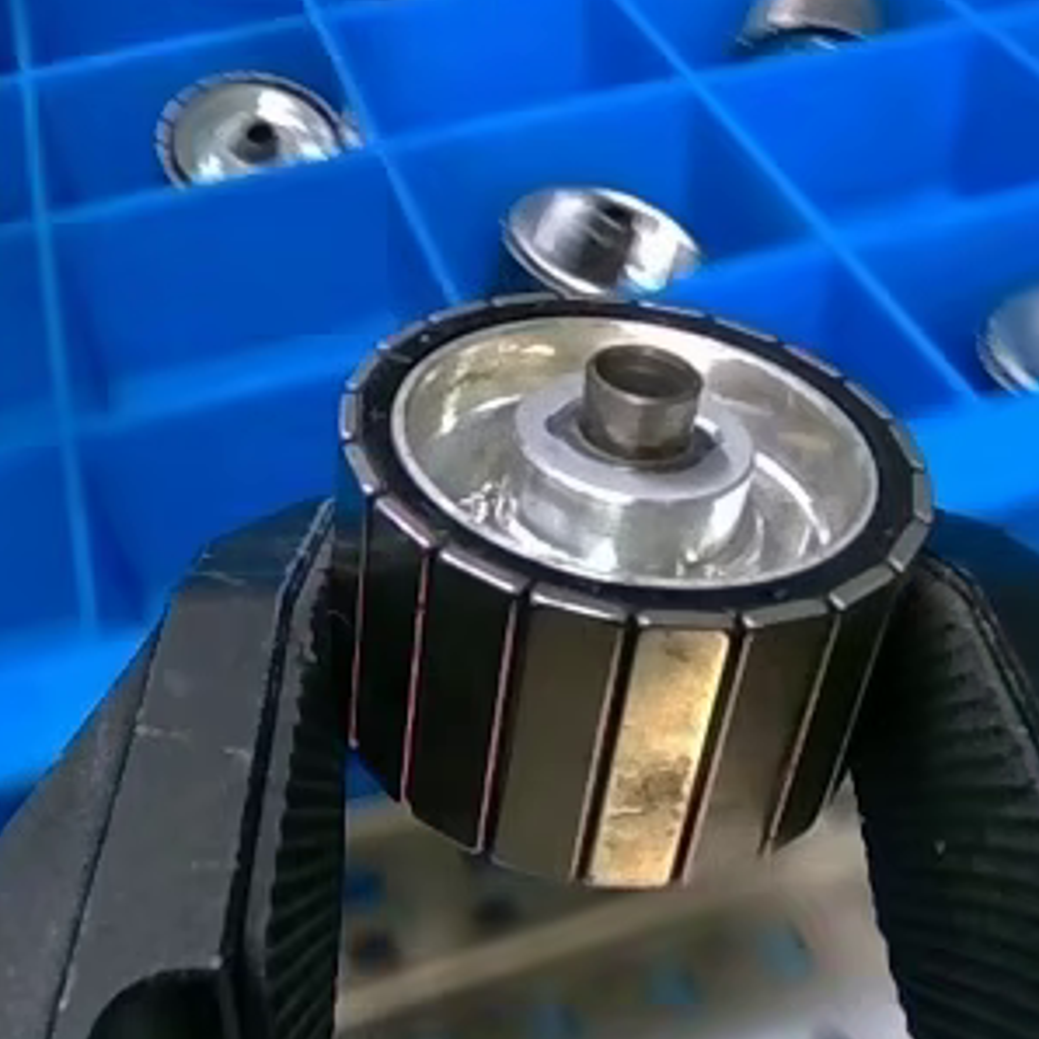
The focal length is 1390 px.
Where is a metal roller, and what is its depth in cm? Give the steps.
Location: (632, 528)
Edge pixels: (336, 557), (878, 631)
Size in pixels = sqrt((878 - 336)^2 + (631 - 557)^2) = 547 px
Actual size: about 3.2 cm
Depth = focal length * actual size / size in pixels = 1390 * 3.2 / 547 = 8.1 cm
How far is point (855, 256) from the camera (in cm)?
19.1
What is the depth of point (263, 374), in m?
0.223
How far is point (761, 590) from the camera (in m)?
0.077
